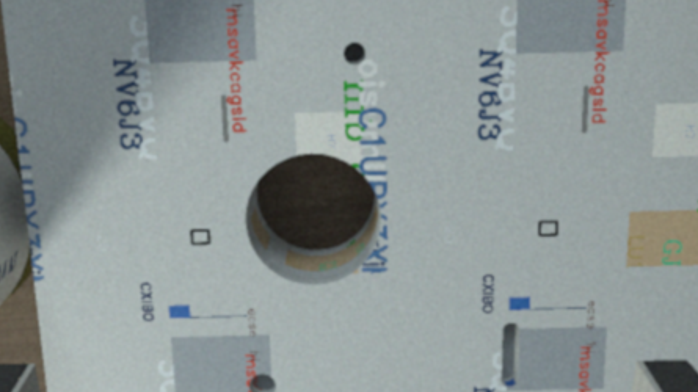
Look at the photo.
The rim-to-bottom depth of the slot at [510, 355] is 5 mm.
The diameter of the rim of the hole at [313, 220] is 33 mm.
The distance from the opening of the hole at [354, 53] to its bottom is 10 mm.
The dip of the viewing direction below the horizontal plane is 77°.
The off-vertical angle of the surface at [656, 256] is 90°.
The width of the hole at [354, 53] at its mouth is 5 mm.
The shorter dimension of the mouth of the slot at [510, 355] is 4 mm.
